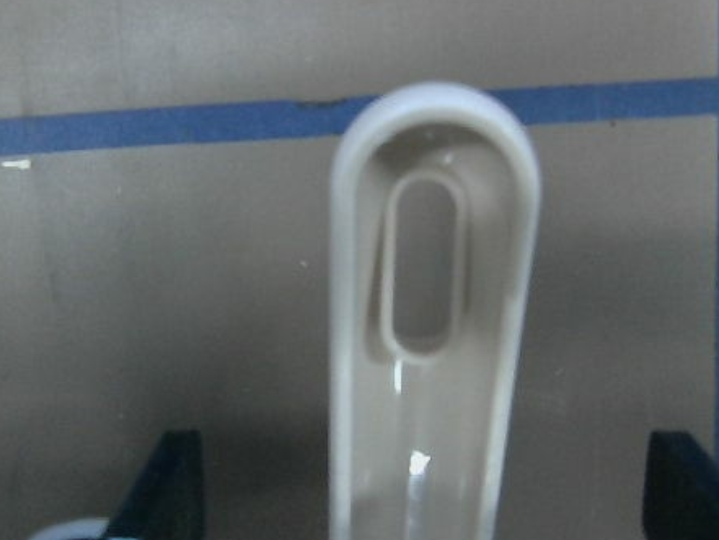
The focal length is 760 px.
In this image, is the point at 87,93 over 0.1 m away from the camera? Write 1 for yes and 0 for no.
1
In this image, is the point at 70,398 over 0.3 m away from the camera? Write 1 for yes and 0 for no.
0
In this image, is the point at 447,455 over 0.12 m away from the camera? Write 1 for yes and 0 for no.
1
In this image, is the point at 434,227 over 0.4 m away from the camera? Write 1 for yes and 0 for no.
0
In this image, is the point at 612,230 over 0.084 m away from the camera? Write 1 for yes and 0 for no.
1
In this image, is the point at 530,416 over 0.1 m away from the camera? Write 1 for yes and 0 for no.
1
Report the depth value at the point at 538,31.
0.197 m
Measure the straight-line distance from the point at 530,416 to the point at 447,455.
0.026 m
